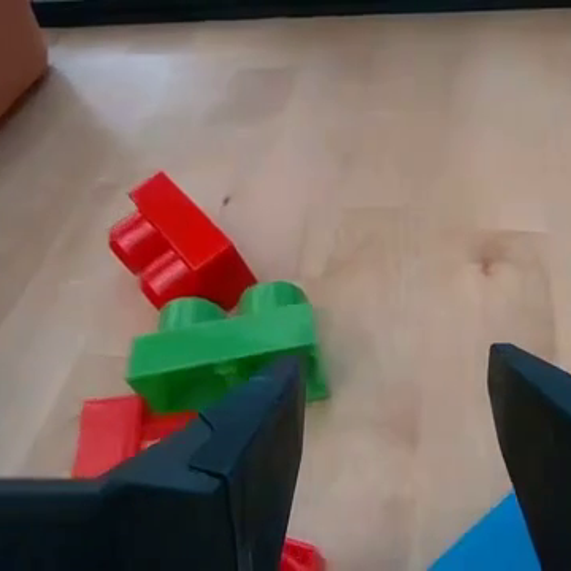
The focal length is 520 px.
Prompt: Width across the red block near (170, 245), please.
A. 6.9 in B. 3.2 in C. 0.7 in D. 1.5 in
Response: D

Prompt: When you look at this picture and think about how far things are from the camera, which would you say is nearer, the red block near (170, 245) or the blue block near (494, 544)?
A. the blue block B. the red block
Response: A

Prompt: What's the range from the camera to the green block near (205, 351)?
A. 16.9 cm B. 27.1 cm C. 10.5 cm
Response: A

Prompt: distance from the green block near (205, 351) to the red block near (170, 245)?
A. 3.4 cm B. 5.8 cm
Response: B

